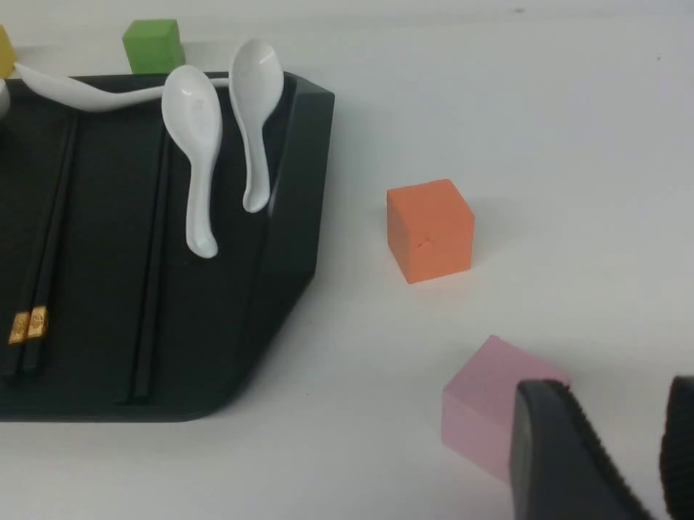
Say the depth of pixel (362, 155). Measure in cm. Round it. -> ~44 centimeters.
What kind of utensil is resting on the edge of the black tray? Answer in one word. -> Spoons
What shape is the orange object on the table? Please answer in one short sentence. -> The orange object is shaped like a cube.
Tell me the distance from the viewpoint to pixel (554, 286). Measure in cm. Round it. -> ~33 centimeters.
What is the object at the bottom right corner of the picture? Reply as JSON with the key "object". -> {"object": "gripper"}
